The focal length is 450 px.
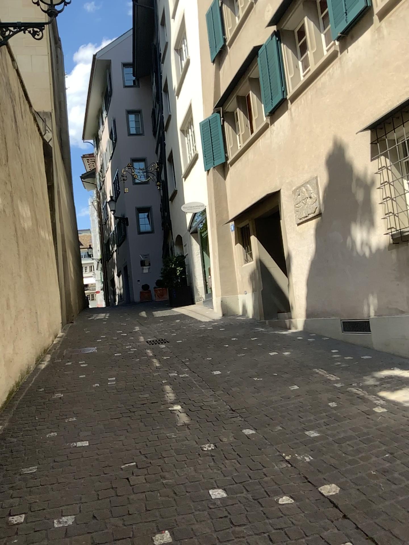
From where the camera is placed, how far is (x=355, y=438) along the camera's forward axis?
3367 millimetres

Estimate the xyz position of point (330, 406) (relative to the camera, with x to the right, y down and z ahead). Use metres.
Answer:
(1.11, 1.21, 4.05)

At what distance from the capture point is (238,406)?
4.23 m

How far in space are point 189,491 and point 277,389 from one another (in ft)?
6.77

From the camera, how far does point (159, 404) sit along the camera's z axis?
4387mm

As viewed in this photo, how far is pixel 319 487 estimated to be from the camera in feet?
8.98

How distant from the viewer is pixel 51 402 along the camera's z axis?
456 cm

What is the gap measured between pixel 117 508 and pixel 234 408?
1759 millimetres

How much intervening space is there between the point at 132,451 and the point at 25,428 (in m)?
1.15

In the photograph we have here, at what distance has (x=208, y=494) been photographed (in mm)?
2721

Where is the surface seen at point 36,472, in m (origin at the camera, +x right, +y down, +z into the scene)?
(-1.15, 1.38, 3.10)

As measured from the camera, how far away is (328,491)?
2686 millimetres

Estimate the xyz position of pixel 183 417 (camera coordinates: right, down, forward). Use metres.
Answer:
(-0.20, 1.30, 4.03)

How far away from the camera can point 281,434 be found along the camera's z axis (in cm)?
355

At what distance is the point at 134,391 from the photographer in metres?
4.82
